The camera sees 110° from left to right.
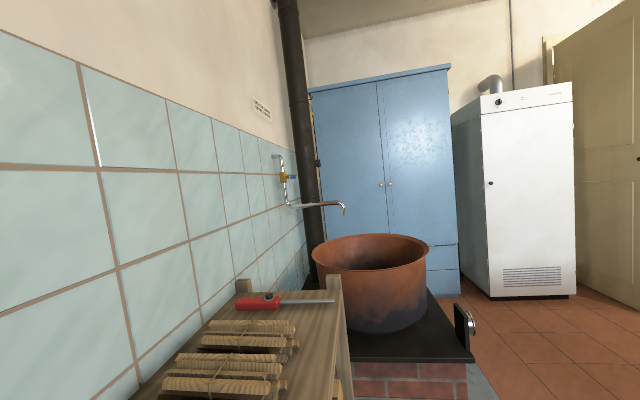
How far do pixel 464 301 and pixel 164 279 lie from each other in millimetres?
2236

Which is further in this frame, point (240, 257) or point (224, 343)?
point (240, 257)

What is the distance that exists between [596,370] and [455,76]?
7.543 feet

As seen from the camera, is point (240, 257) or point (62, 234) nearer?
point (62, 234)

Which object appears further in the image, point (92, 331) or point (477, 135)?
point (477, 135)

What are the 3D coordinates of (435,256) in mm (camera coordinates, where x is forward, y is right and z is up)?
(1940, 987, -483)

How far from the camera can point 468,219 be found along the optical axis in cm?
206.3

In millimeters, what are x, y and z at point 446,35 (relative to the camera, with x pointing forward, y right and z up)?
(2148, 1197, 1556)

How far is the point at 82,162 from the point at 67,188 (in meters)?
0.041

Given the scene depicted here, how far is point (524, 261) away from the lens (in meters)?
1.768

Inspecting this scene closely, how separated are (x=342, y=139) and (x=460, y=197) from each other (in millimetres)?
1276

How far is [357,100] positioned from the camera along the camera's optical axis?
1900mm

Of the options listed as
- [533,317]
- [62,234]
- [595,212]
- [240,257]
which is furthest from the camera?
[595,212]

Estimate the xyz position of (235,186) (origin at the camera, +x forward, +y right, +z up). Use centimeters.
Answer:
(70.1, -26.1, 4.2)

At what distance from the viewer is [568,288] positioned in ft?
5.717

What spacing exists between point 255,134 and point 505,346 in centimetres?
189.3

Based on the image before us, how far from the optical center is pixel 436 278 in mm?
1957

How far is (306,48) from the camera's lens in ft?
7.689

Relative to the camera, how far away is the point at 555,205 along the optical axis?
1.699m

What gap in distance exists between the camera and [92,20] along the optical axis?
0.342 meters

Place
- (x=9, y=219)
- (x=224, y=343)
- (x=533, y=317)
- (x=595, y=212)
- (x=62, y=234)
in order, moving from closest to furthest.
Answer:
(x=9, y=219)
(x=62, y=234)
(x=224, y=343)
(x=533, y=317)
(x=595, y=212)

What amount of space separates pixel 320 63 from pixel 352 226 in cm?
169.7

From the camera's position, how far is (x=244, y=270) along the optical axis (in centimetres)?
70.6
